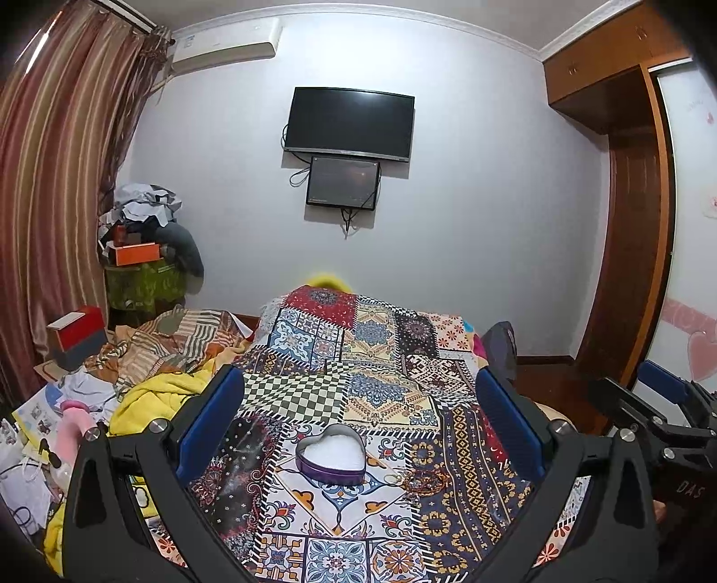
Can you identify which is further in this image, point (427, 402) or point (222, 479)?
point (427, 402)

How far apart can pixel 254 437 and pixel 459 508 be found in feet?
1.059

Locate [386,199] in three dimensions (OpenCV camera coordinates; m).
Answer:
(0.161, -0.527, 1.557)

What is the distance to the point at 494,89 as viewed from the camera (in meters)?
1.347

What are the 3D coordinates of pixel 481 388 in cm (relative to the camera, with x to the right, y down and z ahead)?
(5.1, 4.1, 10.2)

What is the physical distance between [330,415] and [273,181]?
4.821 ft

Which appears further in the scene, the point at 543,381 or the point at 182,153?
the point at 543,381

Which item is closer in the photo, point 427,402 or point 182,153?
point 427,402

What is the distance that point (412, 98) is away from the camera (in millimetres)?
1332

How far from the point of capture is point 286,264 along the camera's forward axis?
5.429ft

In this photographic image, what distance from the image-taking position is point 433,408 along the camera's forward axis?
47.2 cm

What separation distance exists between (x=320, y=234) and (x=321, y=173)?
0.364m

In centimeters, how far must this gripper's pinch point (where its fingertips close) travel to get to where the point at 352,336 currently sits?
73.8

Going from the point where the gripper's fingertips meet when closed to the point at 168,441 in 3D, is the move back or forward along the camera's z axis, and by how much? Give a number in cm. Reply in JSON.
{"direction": "back", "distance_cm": 7.1}

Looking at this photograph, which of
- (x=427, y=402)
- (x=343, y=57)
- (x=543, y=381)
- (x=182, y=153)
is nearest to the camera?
(x=427, y=402)

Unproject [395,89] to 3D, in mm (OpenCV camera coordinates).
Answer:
(226, -1239, 1374)

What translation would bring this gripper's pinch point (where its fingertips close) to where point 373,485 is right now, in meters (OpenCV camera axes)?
(0.019, 0.236, 0.181)

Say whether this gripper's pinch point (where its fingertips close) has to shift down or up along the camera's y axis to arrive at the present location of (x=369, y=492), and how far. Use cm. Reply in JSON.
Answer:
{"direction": "down", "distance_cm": 23.7}

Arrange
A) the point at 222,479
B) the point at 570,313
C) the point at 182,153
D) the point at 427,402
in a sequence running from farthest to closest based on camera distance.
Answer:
the point at 570,313 > the point at 182,153 > the point at 427,402 > the point at 222,479

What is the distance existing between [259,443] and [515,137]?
6.719 feet

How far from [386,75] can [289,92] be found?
24.30 inches

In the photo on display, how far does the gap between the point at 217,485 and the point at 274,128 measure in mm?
1744

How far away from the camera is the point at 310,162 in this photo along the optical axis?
1.485 meters

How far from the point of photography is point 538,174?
1.493 m

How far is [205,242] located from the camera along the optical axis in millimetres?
1600

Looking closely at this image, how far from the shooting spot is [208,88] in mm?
1325

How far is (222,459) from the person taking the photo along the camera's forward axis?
1.109 ft
